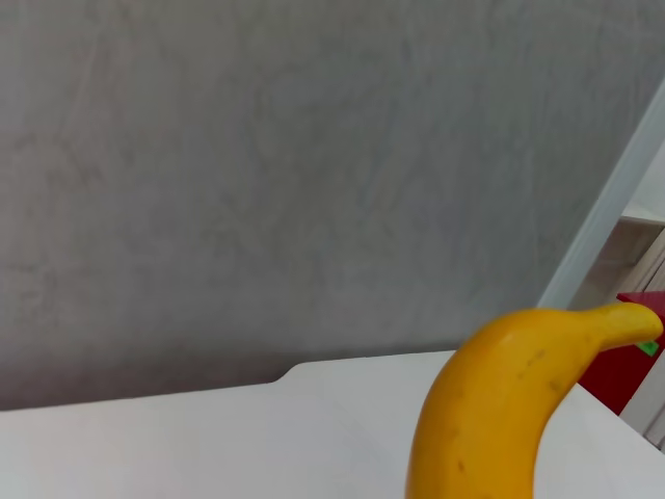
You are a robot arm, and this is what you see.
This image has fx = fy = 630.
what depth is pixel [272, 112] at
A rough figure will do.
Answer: ~42 cm.
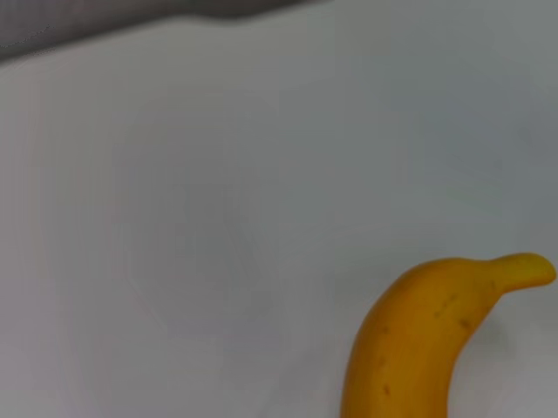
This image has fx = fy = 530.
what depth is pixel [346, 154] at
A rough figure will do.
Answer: ~35 cm.
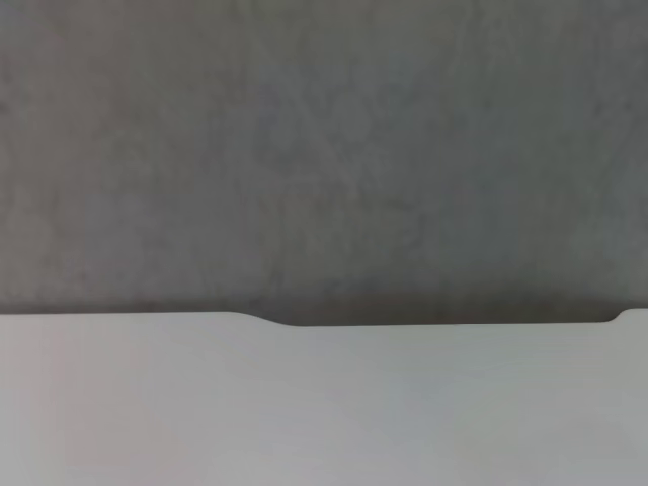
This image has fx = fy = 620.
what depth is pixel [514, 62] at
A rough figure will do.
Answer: ~45 cm.
